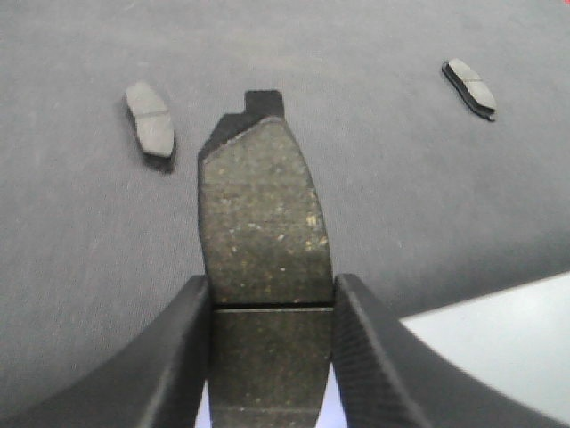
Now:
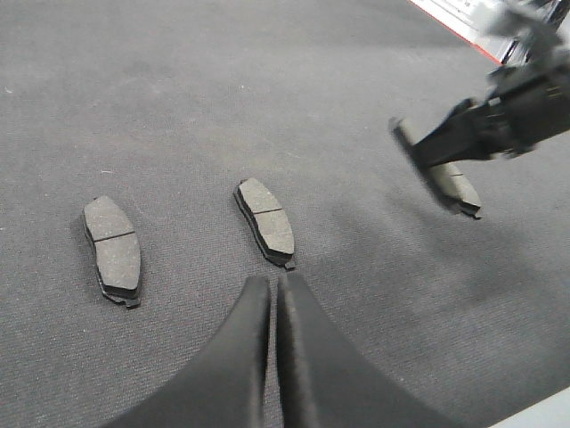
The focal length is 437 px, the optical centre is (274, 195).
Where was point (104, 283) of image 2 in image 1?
[144, 150]
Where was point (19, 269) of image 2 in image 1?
[72, 137]
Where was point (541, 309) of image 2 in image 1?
[541, 200]
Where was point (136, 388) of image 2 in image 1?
[171, 229]
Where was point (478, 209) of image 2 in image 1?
[493, 112]
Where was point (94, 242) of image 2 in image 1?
[135, 118]
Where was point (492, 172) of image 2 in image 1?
[513, 81]
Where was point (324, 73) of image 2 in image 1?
out of view
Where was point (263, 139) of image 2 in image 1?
[287, 42]
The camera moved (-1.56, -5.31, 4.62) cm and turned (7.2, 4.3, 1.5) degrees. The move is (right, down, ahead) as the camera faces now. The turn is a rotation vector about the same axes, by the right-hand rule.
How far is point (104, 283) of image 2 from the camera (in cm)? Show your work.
Match in image 1: (144, 150)
Lens distortion: small
Corrected for the turn = (144, 150) rotated by (-7.2, -4.3, -1.5) degrees = (108, 209)
Shift in y = 209 - 283 = -74 px
Pixels from centre = 209 - 195 = 14 px
Depth = (focal length * move down - pixels from centre * move ahead) / shift = (437 * (-5.31) - 14 * 4.62) / (-74) = (-2320.47 - 64.68) / (-74) = -2385.15 / (-74) = 32.2 cm
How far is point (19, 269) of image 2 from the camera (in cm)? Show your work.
Match in image 1: (72, 137)
Lens distortion: small
Corrected for the turn = (72, 137) rotated by (-7.2, -4.3, -1.5) degrees = (32, 197)
Shift in y = 197 - 269 = -72 px
Pixels from centre = 197 - 195 = 2 px
Depth = (focal length * move down - pixels from centre * move ahead) / shift = (437 * (-5.31) - 2 * 4.62) / (-72) = (-2320.47 - 9.24) / (-72) = -2329.71 / (-72) = 32.4 cm
